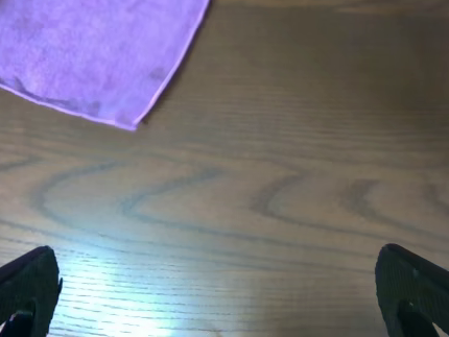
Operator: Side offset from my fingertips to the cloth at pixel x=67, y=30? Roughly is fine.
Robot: 163 mm to the left
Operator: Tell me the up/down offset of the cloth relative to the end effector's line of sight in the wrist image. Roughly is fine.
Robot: 34 mm up
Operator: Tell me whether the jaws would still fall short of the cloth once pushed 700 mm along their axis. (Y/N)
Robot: N
